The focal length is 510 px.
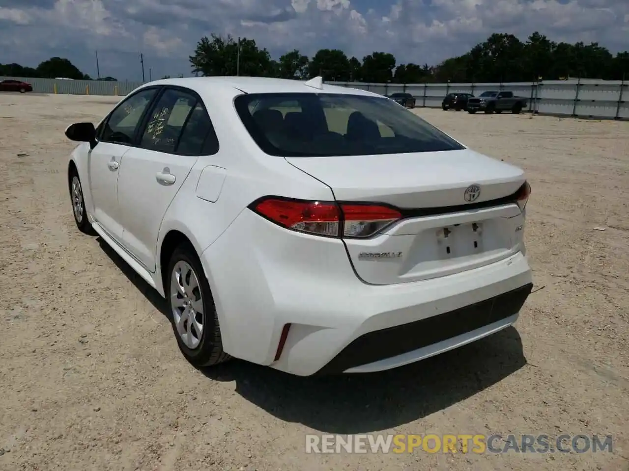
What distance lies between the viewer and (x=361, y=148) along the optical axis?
9.14ft

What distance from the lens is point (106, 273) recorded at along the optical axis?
14.6 ft

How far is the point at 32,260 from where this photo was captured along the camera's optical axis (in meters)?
4.65

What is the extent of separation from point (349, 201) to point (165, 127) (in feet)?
5.85

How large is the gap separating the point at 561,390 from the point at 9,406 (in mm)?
3017

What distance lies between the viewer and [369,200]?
226 cm

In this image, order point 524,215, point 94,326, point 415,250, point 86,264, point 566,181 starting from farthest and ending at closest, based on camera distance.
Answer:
point 566,181, point 86,264, point 94,326, point 524,215, point 415,250

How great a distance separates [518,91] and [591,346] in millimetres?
41491

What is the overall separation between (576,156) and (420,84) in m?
40.7

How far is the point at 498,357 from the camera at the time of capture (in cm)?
331

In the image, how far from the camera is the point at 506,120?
28266mm

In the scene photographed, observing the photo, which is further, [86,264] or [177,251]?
[86,264]

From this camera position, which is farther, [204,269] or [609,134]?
[609,134]

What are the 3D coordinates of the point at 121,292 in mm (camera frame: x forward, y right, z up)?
(4102, -1541, -452)

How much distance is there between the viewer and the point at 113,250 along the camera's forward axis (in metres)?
4.82

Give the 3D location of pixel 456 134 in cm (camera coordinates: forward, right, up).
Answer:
(1909, 528, 375)

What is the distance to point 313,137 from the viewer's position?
111 inches

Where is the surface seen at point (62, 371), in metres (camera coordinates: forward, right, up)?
(2.99, -1.47, -0.79)

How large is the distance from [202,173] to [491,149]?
1243cm

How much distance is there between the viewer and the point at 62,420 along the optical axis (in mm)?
2568

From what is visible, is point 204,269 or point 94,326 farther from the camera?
point 94,326

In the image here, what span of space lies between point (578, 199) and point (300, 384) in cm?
631

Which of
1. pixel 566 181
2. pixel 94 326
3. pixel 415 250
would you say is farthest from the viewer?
pixel 566 181
